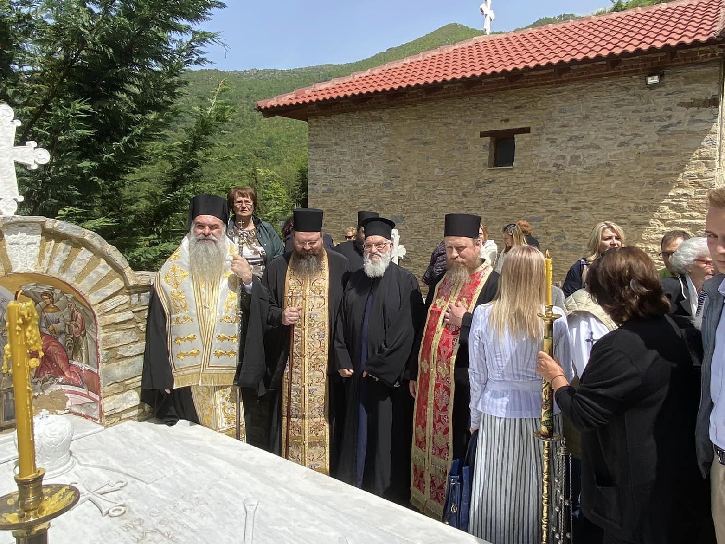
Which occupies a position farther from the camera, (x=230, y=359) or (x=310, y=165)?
(x=310, y=165)

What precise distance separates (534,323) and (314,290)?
1.87m

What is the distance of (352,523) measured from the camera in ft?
8.53

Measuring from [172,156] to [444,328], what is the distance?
6167mm

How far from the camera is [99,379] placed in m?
3.73

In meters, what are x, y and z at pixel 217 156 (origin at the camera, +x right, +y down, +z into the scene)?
(-2.26, -1.82, 8.25)

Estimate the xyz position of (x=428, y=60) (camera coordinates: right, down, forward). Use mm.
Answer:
(1476, -4677, 11463)

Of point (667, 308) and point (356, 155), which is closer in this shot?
point (667, 308)

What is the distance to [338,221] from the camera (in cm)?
1141

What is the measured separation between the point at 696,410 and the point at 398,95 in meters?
9.08

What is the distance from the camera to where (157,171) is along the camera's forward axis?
8.21 meters

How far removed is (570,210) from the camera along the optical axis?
8706 mm

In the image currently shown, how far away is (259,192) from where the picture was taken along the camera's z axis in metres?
20.5

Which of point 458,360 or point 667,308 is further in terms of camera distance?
point 458,360

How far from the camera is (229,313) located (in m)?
3.93

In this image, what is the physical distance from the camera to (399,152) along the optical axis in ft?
34.5

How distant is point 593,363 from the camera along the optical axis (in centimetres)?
208

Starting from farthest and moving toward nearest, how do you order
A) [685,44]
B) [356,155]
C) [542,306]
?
[356,155] → [685,44] → [542,306]

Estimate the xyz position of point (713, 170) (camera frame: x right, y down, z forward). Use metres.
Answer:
(5.08, -1.47, 7.40)

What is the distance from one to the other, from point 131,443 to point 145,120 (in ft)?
18.2

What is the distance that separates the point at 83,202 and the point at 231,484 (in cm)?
601

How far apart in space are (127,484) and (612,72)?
27.8 feet

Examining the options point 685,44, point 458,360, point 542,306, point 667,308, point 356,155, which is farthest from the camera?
point 356,155
